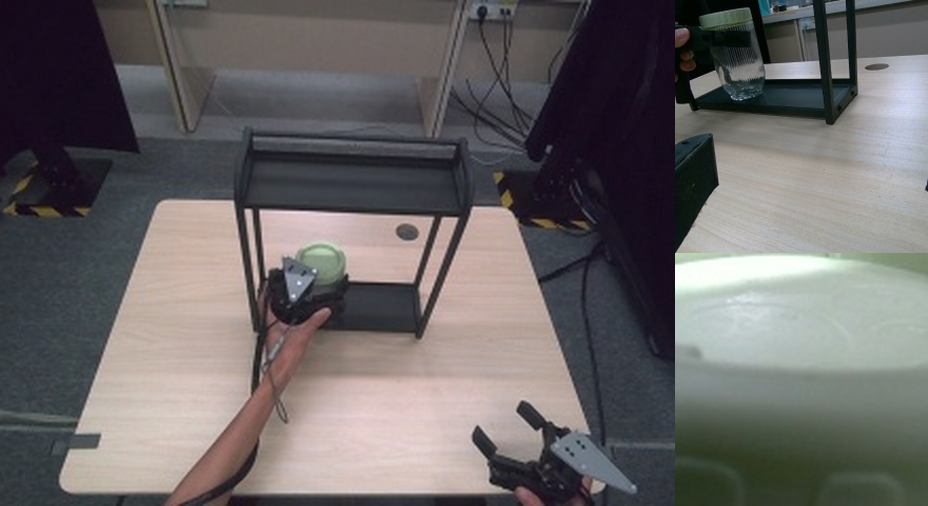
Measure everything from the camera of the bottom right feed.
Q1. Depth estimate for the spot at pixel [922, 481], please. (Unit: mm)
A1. 41 millimetres.

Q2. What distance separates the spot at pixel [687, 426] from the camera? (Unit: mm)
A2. The camera is 40 millimetres from the spot at pixel [687, 426].

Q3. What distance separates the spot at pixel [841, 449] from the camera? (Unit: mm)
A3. Around 40 millimetres.

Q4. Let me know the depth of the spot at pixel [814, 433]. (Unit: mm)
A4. Approximately 39 millimetres.

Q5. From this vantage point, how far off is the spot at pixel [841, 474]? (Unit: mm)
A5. It's 40 millimetres away.

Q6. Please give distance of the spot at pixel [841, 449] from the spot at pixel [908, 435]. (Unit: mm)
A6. Approximately 5 millimetres.

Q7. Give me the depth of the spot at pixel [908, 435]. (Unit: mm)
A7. Roughly 40 millimetres from the viewpoint.

